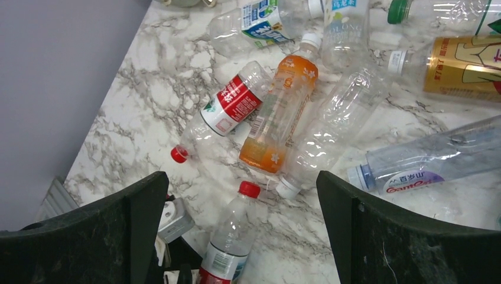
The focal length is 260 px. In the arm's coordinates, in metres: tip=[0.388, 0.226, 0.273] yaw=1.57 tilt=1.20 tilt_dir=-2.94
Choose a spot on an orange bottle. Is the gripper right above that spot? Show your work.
Orange bottle: pixel (263, 152)
Going straight down, the gripper lands at: (329, 199)
Gap right in the picture ≈ -0.074 m
Gap up in the picture ≈ 0.065 m
Picture right, in the arm's axes = (cos(yaw), sin(yaw)) = (cos(1.57), sin(1.57)) = (0.001, 1.000)
Picture up, in the arm's axes = (-sin(yaw), cos(yaw)) = (-1.000, 0.001)
Move = gap right · picture right + gap up · picture up = -0.074 · (0.001, 1.000) + 0.065 · (-1.000, 0.001) = (-0.065, -0.074) m
Goal = tip + move = (0.388, 0.226) + (-0.065, -0.074) = (0.323, 0.152) m
Distance to move = √((-0.065)² + (-0.074)²) = 0.098 m
Lined up (within 0.02 m)? 0.098 ≥ 0.02, so no
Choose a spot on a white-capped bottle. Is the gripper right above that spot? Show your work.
White-capped bottle: pixel (263, 23)
Going straight down, the gripper lands at: (329, 199)
Gap right in the picture ≈ -0.065 m
Gap up in the picture ≈ 0.276 m
Picture right, in the arm's axes = (cos(yaw), sin(yaw)) = (cos(1.57), sin(1.57)) = (0.001, 1.000)
Picture up, in the arm's axes = (-sin(yaw), cos(yaw)) = (-1.000, 0.001)
Move = gap right · picture right + gap up · picture up = -0.065 · (0.001, 1.000) + 0.276 · (-1.000, 0.001) = (-0.276, -0.065) m
Goal = tip + move = (0.388, 0.226) + (-0.276, -0.065) = (0.112, 0.161) m
Distance to move = √((-0.276)² + (-0.065)²) = 0.284 m
Lined up (within 0.02 m)? 0.284 ≥ 0.02, so no
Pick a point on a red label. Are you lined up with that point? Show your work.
Red label: pixel (238, 100)
Going straight down, the gripper lands at: (329, 199)
Gap right in the picture ≈ -0.116 m
Gap up in the picture ≈ 0.155 m
Picture right, in the arm's axes = (cos(yaw), sin(yaw)) = (cos(1.57), sin(1.57)) = (0.001, 1.000)
Picture up, in the arm's axes = (-sin(yaw), cos(yaw)) = (-1.000, 0.001)
Move = gap right · picture right + gap up · picture up = -0.116 · (0.001, 1.000) + 0.155 · (-1.000, 0.001) = (-0.155, -0.116) m
Goal = tip + move = (0.388, 0.226) + (-0.155, -0.116) = (0.233, 0.110) m
Distance to move = √((-0.155)² + (-0.116)²) = 0.194 m
Lined up (within 0.02 m)? 0.194 ≥ 0.02, so no
